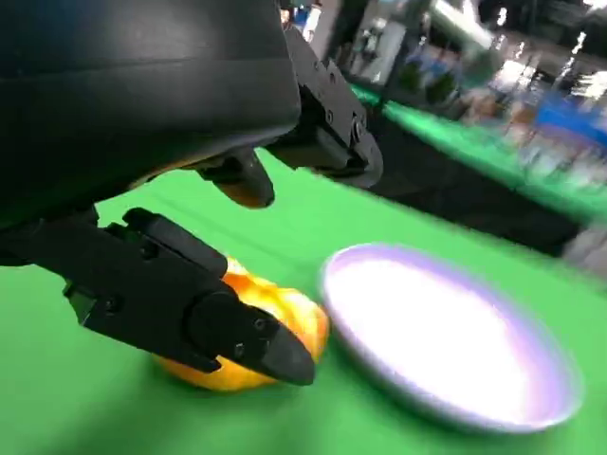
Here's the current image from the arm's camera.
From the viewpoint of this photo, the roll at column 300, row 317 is 8.1 inches away.
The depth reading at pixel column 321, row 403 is 8.2 inches.
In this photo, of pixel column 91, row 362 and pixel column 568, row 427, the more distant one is pixel column 568, row 427.
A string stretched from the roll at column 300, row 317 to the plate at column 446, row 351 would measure 5.5 inches.
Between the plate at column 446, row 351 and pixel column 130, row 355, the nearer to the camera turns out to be pixel column 130, row 355.
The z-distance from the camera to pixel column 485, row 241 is 22.0 inches.
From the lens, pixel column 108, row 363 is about 7.5 inches away.
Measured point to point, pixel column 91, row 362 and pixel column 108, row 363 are 0.3 inches apart.
